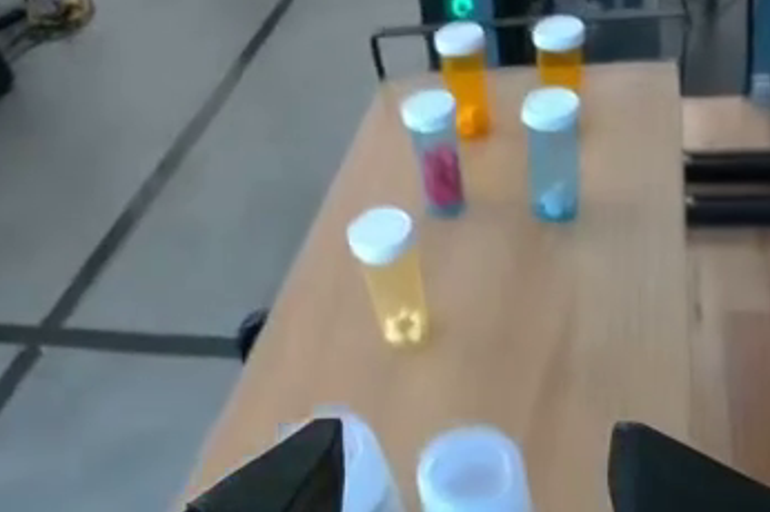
<question>Does the yellow bottle located at x=383, y=228 have a width larger than 0.01 m?
[a] No
[b] Yes</question>
<answer>b</answer>
